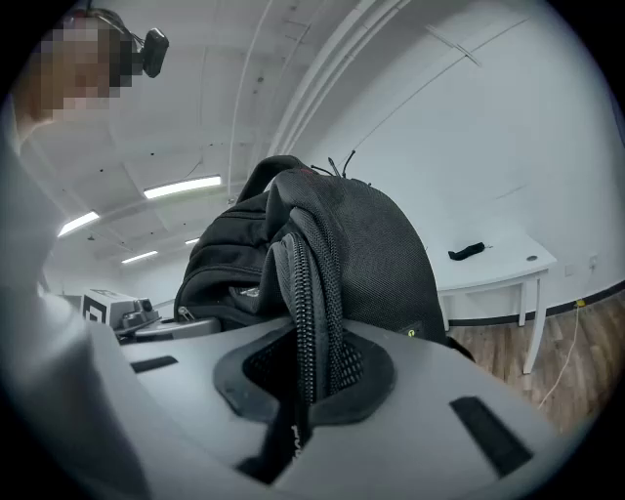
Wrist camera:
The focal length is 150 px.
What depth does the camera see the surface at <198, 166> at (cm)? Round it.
Approx. 221 centimetres.
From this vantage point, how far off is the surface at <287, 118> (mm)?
Approx. 1363 millimetres.
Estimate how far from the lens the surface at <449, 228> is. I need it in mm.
Approx. 948 millimetres.
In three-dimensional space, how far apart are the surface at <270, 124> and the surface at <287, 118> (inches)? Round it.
Approx. 36 inches.
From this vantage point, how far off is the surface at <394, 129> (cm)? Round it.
Approx. 106 centimetres.
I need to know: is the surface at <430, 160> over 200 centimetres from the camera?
No.
